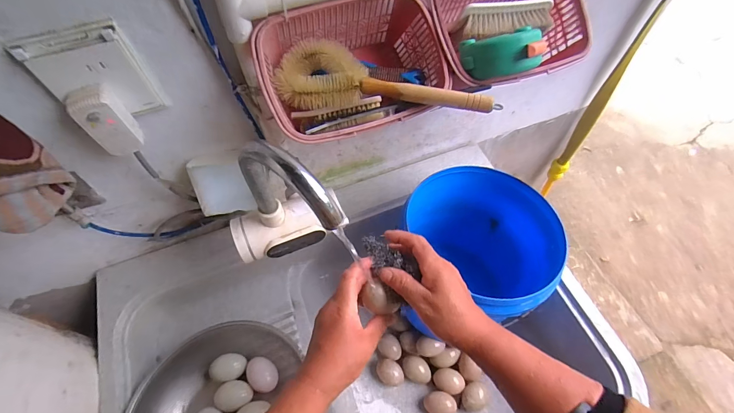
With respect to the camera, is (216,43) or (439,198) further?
(439,198)

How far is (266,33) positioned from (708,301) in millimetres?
2059

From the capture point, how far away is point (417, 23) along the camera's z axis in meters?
0.428

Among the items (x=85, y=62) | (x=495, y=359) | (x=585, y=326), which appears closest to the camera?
(x=495, y=359)

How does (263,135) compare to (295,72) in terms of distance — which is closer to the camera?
(295,72)

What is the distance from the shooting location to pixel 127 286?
1.997ft

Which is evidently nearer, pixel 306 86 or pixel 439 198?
pixel 306 86

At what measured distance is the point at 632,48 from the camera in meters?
0.688

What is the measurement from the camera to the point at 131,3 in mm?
339

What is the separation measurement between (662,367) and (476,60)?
1.475 meters

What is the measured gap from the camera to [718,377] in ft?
4.198

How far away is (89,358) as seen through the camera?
1.739ft

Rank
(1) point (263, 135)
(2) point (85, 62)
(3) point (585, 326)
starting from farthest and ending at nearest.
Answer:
(3) point (585, 326)
(1) point (263, 135)
(2) point (85, 62)

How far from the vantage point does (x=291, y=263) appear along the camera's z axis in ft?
2.347

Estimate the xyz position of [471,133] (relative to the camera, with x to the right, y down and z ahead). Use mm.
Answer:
(229, -161, 751)

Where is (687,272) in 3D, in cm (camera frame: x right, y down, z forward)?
(148.2, 30.5, 157.1)

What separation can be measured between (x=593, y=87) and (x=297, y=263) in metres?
0.775

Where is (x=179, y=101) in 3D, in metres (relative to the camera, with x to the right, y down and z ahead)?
(-0.239, -0.134, 0.438)

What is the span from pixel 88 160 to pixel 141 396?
35.5 cm

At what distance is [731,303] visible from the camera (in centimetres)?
150.2

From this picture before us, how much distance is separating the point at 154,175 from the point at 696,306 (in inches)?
81.33

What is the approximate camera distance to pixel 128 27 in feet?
1.155

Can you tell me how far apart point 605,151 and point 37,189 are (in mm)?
2326
